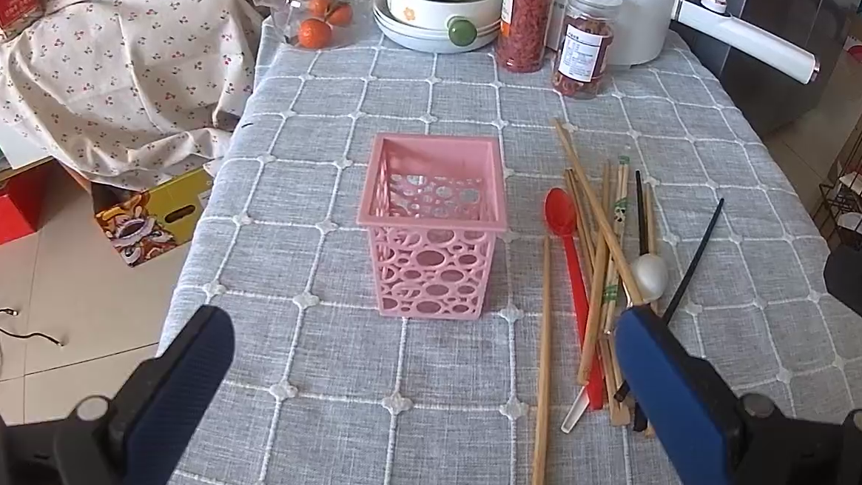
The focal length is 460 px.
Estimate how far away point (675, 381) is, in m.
0.075
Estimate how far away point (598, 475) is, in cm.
21.6
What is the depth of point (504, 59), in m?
0.527
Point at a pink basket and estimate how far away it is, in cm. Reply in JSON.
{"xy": [433, 226], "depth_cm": 23.1}
